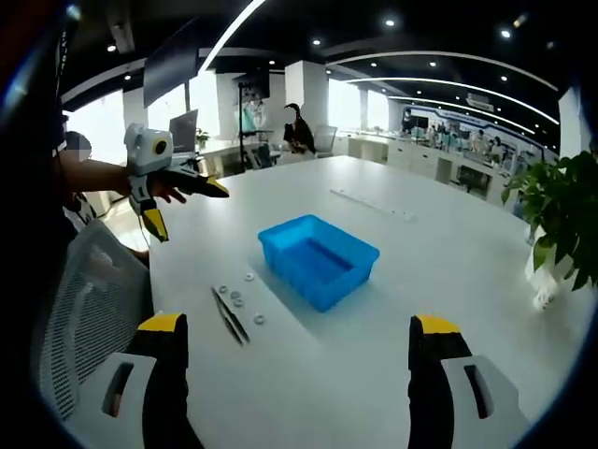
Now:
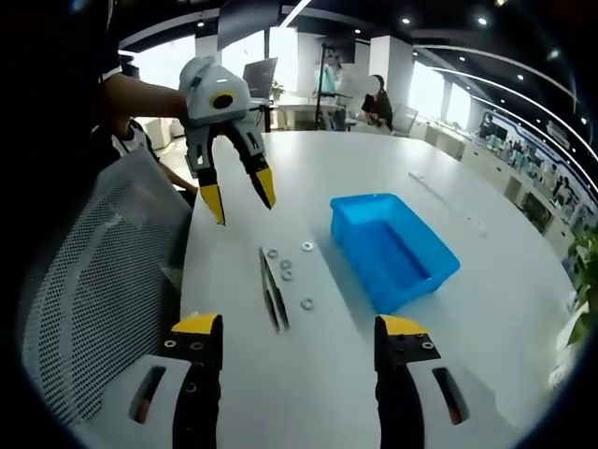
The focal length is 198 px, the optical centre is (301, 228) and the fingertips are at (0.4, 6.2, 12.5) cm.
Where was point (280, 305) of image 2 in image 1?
[238, 325]
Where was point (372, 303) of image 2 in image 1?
[311, 306]
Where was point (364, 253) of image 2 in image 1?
[295, 269]
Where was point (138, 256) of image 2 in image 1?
[115, 318]
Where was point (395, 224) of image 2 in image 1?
[319, 237]
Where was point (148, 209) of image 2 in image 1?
[113, 273]
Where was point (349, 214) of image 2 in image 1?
[276, 241]
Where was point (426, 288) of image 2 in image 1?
[357, 280]
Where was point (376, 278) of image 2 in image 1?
[308, 285]
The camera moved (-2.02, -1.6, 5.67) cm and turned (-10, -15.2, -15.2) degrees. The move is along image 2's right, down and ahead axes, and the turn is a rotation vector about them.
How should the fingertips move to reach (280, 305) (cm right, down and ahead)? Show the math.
Match in image 1: (238, 325)
Lens distortion: too large to triangulate
Estimated depth ≈ 20.4 cm
Right of the camera ≈ -2.3 cm
Down from the camera ≈ 8.4 cm
Offset = (right, down, depth) - fingertips = (-2.3, 8.4, 20.4) - (0.4, 6.2, 12.5) = (-2.7, 2.2, 7.9) cm
If I closed now, would that point be between the fingertips? no
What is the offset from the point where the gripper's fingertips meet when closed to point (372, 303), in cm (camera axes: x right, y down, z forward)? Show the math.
Match in image 1: (311, 306)
Lens distortion: too large to triangulate
Estimated depth ≈ 20.6 cm
Right of the camera ≈ 8.1 cm
Down from the camera ≈ 8.7 cm
Offset = (right, down, depth) - fingertips = (8.1, 8.7, 20.6) - (0.4, 6.2, 12.5) = (7.7, 2.5, 8.1) cm
If I closed now, would that point be between the fingertips? no
